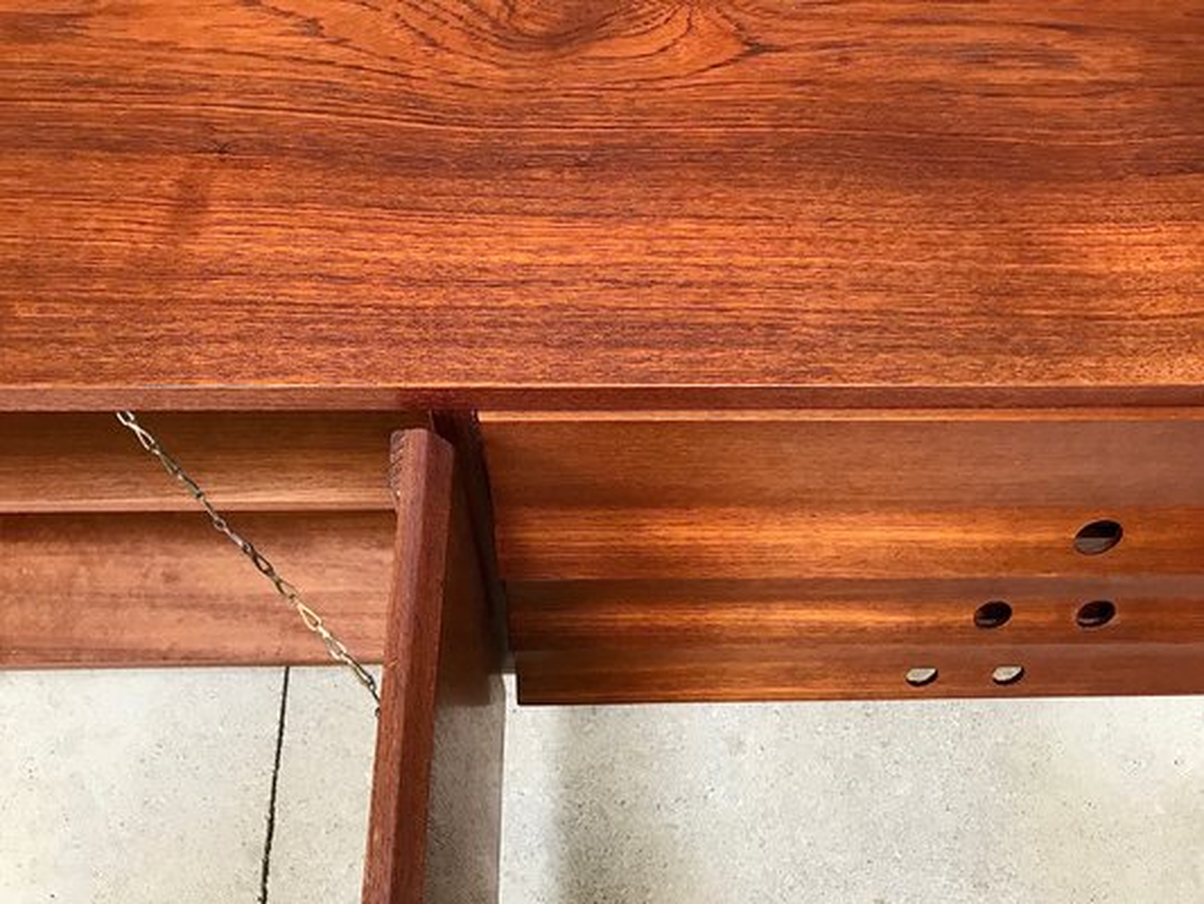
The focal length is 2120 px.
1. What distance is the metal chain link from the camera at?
1.49m.
